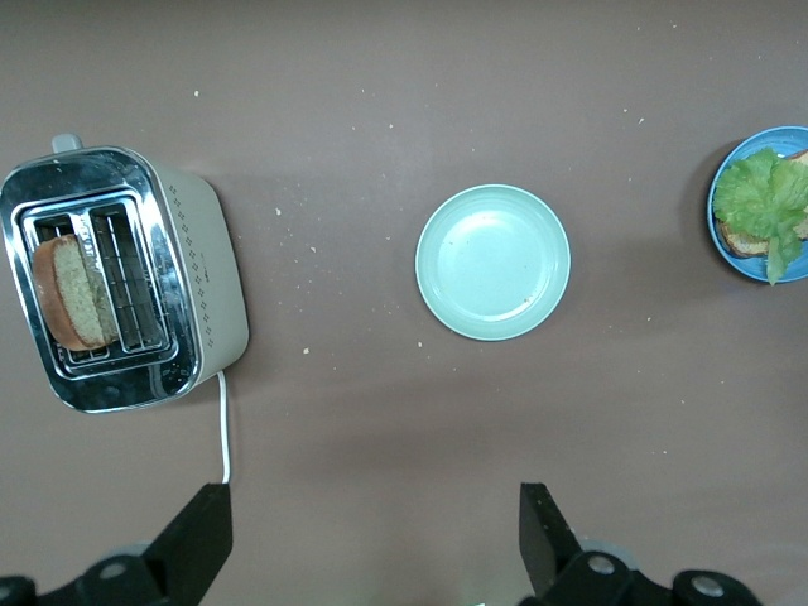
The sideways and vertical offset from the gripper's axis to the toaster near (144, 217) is 0.23 m to the left and 0.12 m up.
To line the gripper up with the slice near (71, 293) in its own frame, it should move 0.28 m to the left and 0.05 m up.
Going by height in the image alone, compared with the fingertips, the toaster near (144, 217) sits higher.
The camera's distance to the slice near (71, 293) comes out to 0.42 m.
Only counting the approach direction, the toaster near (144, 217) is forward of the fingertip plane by 0.30 m.
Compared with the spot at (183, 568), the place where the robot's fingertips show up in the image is higher.
